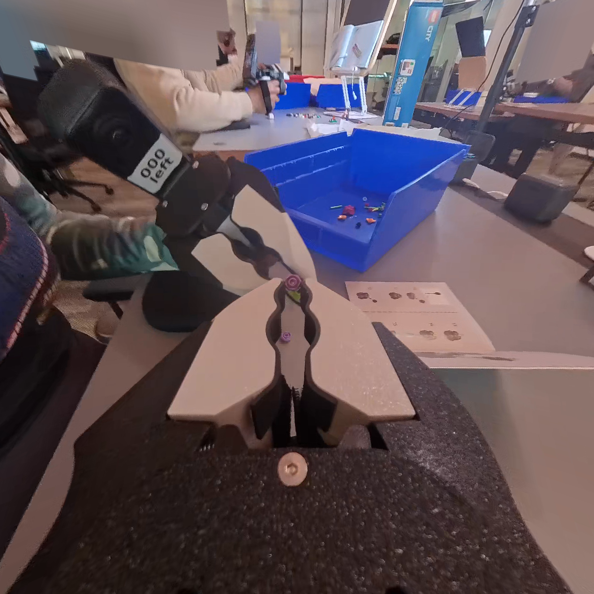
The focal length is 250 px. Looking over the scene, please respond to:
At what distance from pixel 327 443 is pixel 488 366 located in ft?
0.34

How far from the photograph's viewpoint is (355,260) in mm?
298

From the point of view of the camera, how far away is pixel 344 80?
3.624ft

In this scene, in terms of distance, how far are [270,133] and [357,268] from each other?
0.70m

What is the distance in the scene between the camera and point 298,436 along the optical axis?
0.16 m

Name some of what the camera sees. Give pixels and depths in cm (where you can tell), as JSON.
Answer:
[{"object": "open instruction booklet", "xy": [418, 315], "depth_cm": 25.5}, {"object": "blue bin", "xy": [418, 192]}, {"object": "lime brick", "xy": [294, 295]}]

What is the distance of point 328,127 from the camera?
32.08 inches

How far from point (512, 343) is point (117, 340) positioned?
36.8 cm

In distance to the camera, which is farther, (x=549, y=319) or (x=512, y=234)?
(x=512, y=234)

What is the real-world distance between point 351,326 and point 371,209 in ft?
1.32

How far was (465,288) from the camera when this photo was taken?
0.29m

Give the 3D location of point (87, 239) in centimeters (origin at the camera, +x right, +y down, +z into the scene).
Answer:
(-24.1, -6.6, 28.7)

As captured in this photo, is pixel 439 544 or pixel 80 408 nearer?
pixel 439 544

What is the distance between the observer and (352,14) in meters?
0.99

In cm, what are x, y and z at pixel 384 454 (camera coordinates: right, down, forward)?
(1.9, 3.3, 5.3)

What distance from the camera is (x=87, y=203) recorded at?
215.8cm

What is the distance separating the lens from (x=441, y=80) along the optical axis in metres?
4.50

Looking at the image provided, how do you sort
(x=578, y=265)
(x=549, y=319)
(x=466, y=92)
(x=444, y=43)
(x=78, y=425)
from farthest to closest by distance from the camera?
(x=444, y=43) > (x=466, y=92) > (x=578, y=265) > (x=549, y=319) > (x=78, y=425)
